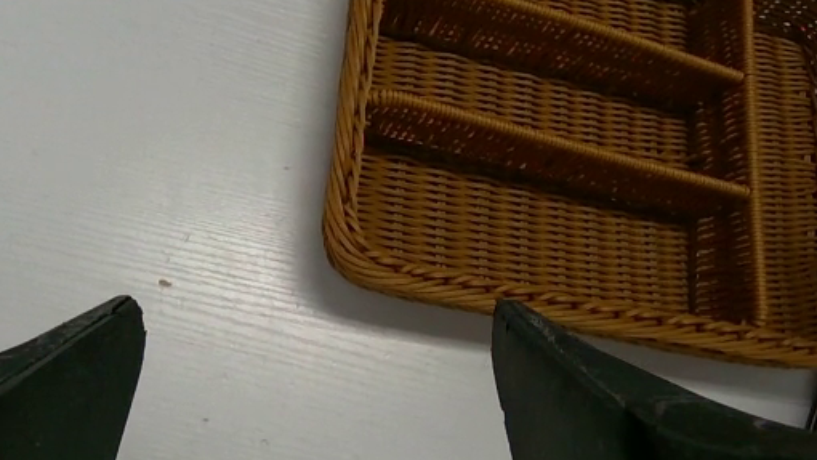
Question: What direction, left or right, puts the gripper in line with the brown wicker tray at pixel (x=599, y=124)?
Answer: right

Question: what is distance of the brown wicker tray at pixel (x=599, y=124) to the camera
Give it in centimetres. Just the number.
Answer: 44.4

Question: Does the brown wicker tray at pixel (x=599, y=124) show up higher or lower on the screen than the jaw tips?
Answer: higher

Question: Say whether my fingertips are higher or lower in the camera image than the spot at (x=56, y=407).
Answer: higher

